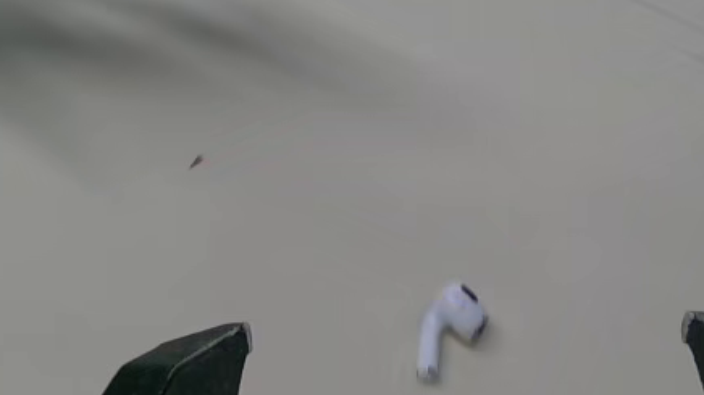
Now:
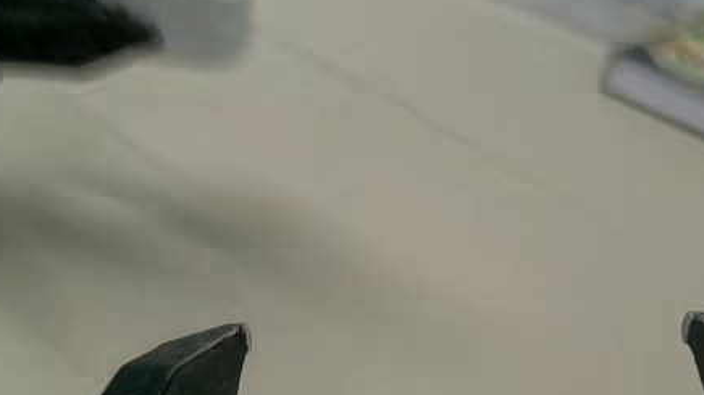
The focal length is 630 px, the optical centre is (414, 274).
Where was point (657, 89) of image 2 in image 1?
out of view
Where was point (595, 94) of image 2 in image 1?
out of view
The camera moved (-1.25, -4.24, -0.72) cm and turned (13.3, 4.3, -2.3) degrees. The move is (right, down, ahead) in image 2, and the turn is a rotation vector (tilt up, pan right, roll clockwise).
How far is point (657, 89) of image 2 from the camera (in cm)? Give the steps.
Same point in image 1: out of view, so can't triangulate
Depth by eye ≈ 46.7 cm
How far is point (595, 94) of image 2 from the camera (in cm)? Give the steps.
Same point in image 1: out of view, so can't triangulate
Depth by eye ≈ 53.9 cm
